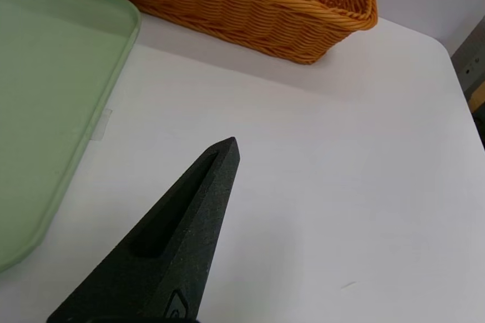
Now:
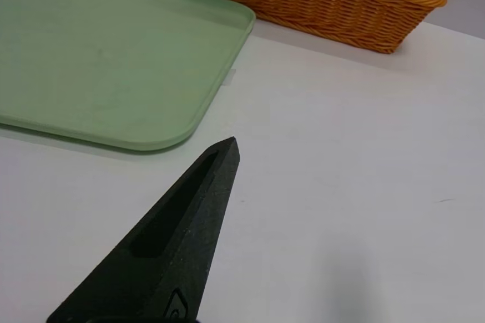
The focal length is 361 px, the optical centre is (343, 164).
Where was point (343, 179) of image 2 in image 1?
[241, 271]
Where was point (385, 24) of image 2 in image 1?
[305, 38]
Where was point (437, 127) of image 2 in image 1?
[354, 175]
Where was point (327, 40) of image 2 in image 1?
[237, 46]
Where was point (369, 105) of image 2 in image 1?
[280, 151]
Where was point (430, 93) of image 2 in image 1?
[351, 122]
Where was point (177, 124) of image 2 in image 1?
[23, 219]
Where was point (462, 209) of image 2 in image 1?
[369, 289]
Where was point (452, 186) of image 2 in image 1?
[362, 259]
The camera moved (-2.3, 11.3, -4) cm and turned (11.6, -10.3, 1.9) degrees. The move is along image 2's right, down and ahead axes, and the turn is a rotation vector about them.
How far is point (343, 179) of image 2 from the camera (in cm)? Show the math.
Same point in image 1: (241, 271)
Lens distortion: small
Corrected for the turn = (241, 271) rotated by (-11.6, 10.3, -1.9) degrees = (308, 354)
Shift in y = 354 - 179 = 175 px
Pixels from centre = 354 - 164 = 190 px
Depth = (focal length * move down - pixels from centre * move ahead) / shift = (361 * 11.3 - 190 * (-4)) / 175 = (4079.3 - (-760)) / 175 = 4839.3 / 175 = 27.7 cm
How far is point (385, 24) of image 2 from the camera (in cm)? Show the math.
Same point in image 1: (305, 38)
Lens distortion: small
Corrected for the turn = (305, 38) rotated by (-11.6, 10.3, -1.9) degrees = (368, 116)
Shift in y = 116 - 24 = 92 px
Pixels from centre = 116 - 164 = -48 px
Depth = (focal length * move down - pixels from centre * move ahead) / shift = (361 * 11.3 - (-48) * (-4)) / 92 = (4079.3 - 192) / 92 = 3887.3 / 92 = 42.3 cm
